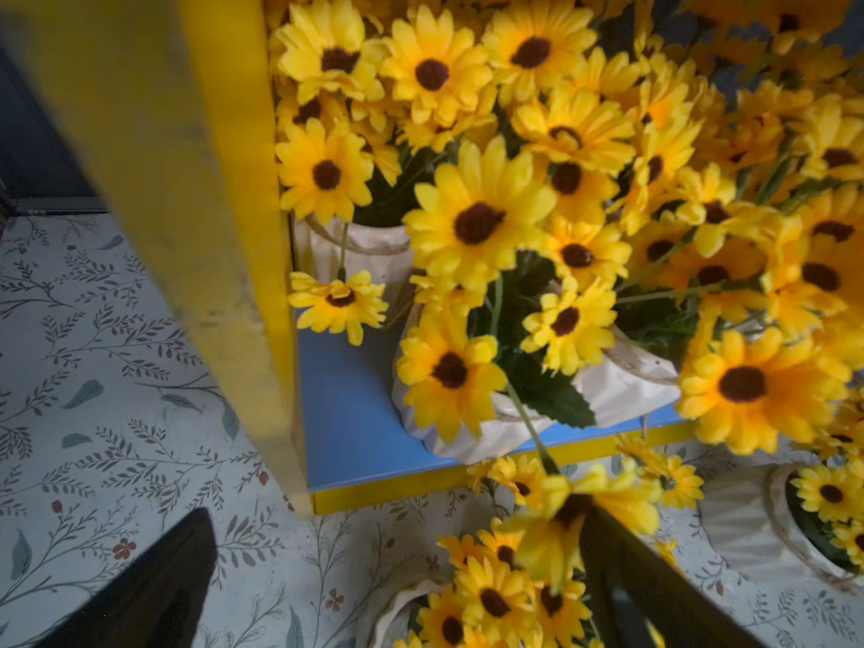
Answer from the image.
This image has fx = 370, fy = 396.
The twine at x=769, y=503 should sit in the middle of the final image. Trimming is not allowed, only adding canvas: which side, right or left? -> right
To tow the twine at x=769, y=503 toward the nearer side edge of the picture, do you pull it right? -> yes
